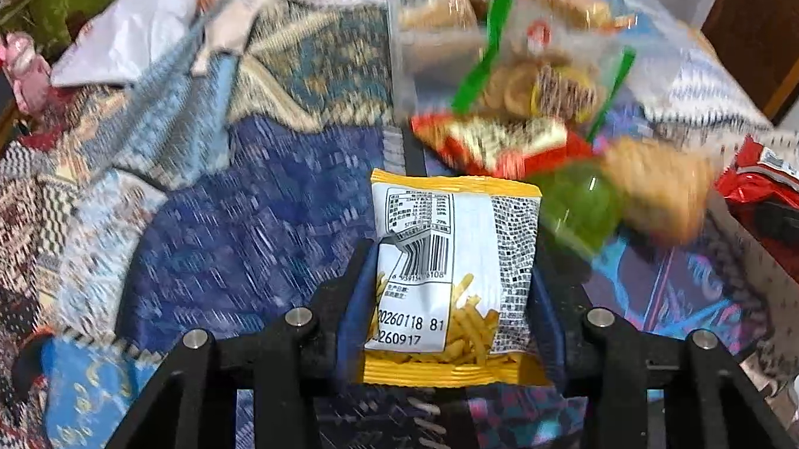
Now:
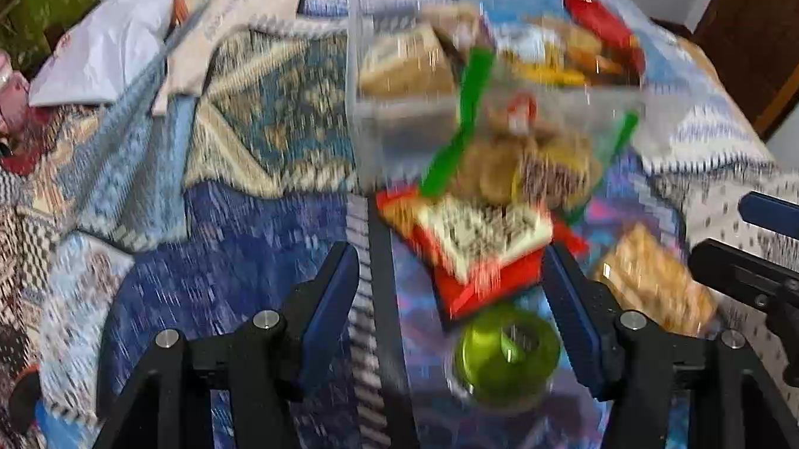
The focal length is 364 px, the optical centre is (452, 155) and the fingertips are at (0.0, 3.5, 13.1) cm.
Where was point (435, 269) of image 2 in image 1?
[467, 167]
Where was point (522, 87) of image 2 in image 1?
[538, 16]
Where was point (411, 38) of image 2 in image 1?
out of view
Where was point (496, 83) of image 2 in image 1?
[515, 22]
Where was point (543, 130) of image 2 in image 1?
[555, 55]
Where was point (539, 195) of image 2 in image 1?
[554, 109]
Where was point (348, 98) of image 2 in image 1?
[392, 34]
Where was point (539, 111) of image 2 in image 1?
[551, 38]
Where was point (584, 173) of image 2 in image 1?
[592, 92]
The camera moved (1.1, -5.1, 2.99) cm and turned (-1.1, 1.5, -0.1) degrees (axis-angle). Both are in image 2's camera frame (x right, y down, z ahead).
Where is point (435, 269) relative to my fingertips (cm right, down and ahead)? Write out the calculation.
In image 1: (467, 167)
Lens distortion: small
Without the rotation = (467, 167) rotated by (1.1, -1.5, 0.1) degrees = (457, 160)
Disparity in y = 160 − 269 = -109 px
Pixels from centre = 160 − 155 = 5 px
Depth = (focal length × move down − pixels from centre × move ahead) / disparity = (364 × (-5.1) − 5 × 2.99) / (-109) = (-1856.4 − 14.95) / (-109) = -1871.35 / (-109) = 17.2 cm
Right of the camera = (x − centre x) × depth / focal length = (435 − 452) × 17.2 / 364 = -0.8 cm
Down from the camera = (y − centre y) × depth / focal length = (269 − 155) × 17.2 / 364 = 5.4 cm
From the fingertips = (right, down, depth) − fingertips = (-0.8, 5.4, 17.2) − (0.0, 3.5, 13.1) = (-0.8, 1.9, 4.1) cm
Would closing now pinch that exact spot? no
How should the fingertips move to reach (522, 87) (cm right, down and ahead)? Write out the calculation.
In image 1: (538, 16)
Lens distortion: too large to triangulate
Estimated depth ≈ 16.0 cm
Right of the camera ≈ 3.2 cm
Down from the camera ≈ -3.1 cm
From the fingertips = (right, down, depth) − fingertips = (3.2, -3.1, 16.0) − (0.0, 3.5, 13.1) = (3.2, -6.6, 2.9) cm
Would closing now pinch that exact spot? no
